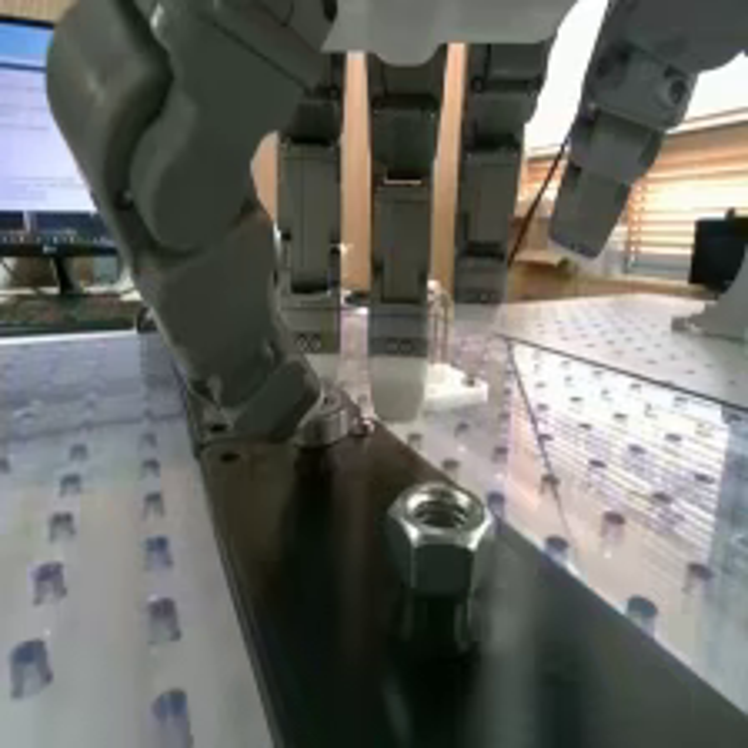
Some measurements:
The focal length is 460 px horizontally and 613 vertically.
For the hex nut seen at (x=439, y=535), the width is 0.8in.
